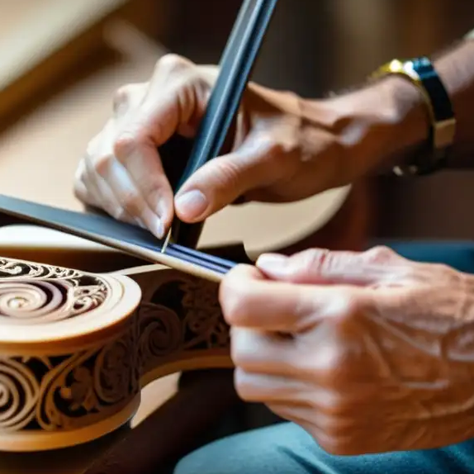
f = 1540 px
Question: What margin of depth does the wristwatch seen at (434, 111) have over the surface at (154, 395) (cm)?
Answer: 16.2

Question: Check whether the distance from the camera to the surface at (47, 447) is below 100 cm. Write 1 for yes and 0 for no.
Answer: 1

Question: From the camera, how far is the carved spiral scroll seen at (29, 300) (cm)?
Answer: 65.9

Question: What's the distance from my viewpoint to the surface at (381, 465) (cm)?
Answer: 71.3

